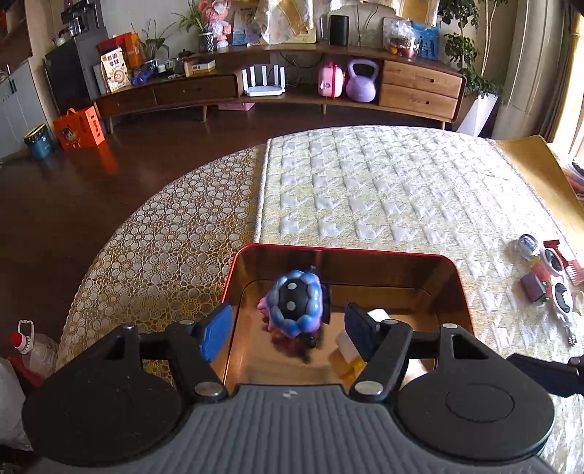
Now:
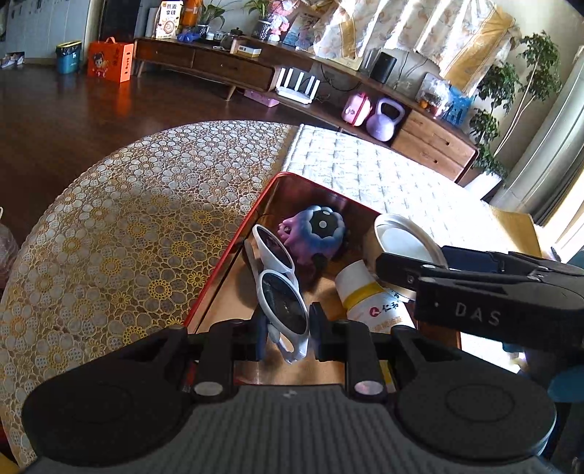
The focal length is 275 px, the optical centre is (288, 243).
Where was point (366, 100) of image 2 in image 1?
[336, 69]
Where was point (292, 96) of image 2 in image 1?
[264, 92]
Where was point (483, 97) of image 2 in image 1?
[447, 21]
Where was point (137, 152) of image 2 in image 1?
[114, 252]
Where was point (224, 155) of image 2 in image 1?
[196, 220]
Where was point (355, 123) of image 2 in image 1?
[334, 94]
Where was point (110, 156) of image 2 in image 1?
[93, 266]
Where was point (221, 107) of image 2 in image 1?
[202, 129]
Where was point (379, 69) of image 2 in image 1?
[336, 33]
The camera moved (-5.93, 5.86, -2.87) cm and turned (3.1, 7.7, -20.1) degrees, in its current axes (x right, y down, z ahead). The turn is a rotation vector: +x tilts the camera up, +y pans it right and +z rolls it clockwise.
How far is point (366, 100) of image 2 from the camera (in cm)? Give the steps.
Same point in image 1: (336, 69)
Lens distortion: too large to triangulate
Depth by eye ~ 143.4 cm
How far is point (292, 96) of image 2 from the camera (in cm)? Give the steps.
Same point in image 1: (264, 92)
Lens distortion: too large to triangulate
Depth by eye ~ 156.7 cm
